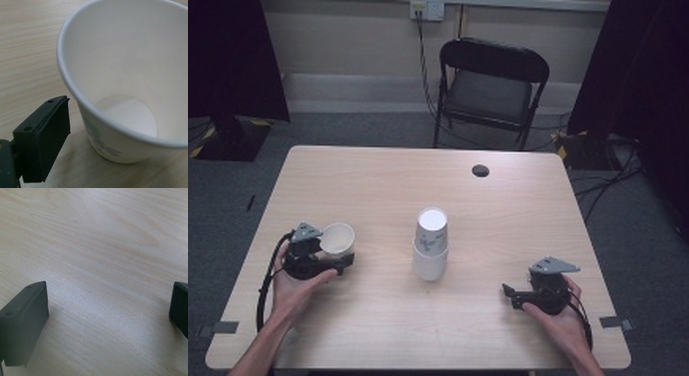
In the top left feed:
**I'm checking: the cup at (154, 78) further than 8 cm from the camera?**
yes

**I'm checking: the spot at (155, 136) further than 9.8 cm from the camera?**
yes

**I'm checking: the spot at (71, 98) further than 6 cm from the camera?**
yes

**I'm checking: the spot at (53, 169) further than 20 cm from the camera?**
no

**I'm checking: the spot at (114, 54) further than 18 cm from the camera?**
no

**I'm checking: the spot at (2, 133) further than 30 cm from the camera?**
no

**Tell me how far into the scene the spot at (103, 103) sits, measured from the camera. Use cm.**
14.1

**What's the distance from my viewpoint to the spot at (109, 82)? Use cm.**
12.9

